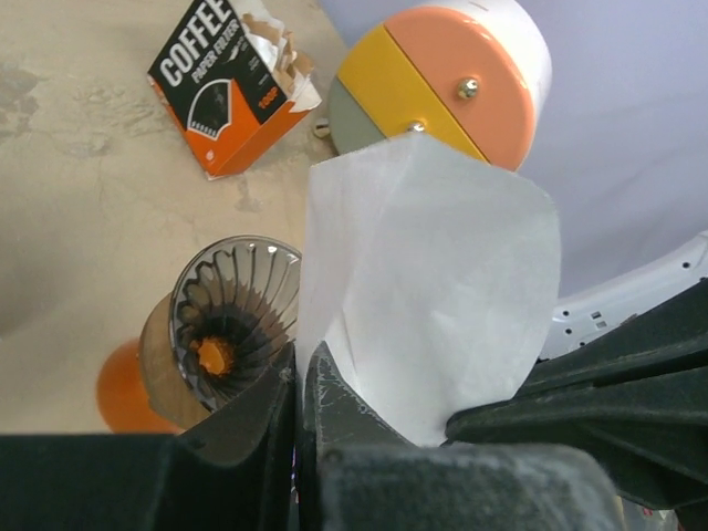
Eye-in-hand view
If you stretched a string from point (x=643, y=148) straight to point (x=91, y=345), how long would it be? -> 69.0 centimetres
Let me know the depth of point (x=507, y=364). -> 14.5 centimetres
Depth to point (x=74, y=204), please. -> 40.4 centimetres
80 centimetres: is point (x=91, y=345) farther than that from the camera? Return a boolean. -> False
